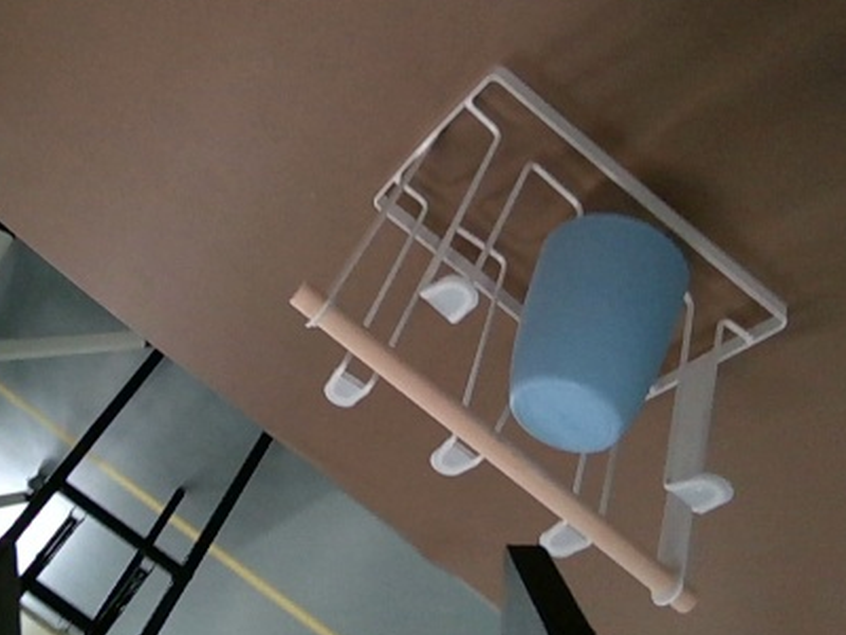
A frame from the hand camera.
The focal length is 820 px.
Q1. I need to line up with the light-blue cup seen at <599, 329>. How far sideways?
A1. 0.141 m to the right.

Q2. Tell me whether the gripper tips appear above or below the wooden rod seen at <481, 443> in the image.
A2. Below.

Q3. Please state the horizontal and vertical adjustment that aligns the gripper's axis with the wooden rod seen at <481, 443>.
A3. 0.088 m to the right, then 0.051 m down.

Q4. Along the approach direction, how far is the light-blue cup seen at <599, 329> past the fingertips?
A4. Roughly 0.218 m.

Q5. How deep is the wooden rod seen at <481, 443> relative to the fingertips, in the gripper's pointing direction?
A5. Roughly 0.224 m.

